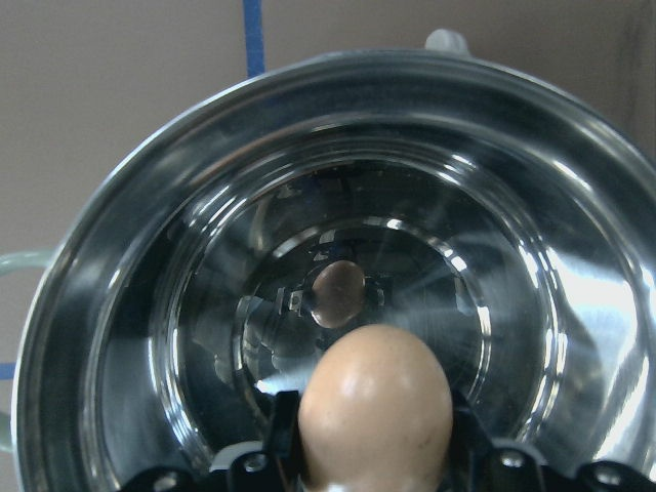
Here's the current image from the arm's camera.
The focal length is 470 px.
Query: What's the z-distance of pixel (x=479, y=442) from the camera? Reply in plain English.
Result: The range from the camera to pixel (x=479, y=442) is 12.2 centimetres.
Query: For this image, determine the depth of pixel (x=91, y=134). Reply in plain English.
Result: From where the picture was taken, pixel (x=91, y=134) is about 27.2 centimetres away.
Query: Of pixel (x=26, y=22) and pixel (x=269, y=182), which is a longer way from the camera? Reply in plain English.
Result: From the camera's viewpoint, the farther of pixel (x=26, y=22) and pixel (x=269, y=182) is pixel (x=26, y=22).
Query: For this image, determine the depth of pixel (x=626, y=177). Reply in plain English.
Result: Pixel (x=626, y=177) appears at a camera distance of 15.8 centimetres.
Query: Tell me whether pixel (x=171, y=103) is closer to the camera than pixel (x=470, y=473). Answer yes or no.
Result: no
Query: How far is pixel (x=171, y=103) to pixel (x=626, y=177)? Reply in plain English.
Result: Pixel (x=171, y=103) and pixel (x=626, y=177) are 23.0 centimetres apart.
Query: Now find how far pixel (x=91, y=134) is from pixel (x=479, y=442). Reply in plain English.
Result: The segment joining pixel (x=479, y=442) and pixel (x=91, y=134) has a length of 25.9 centimetres.
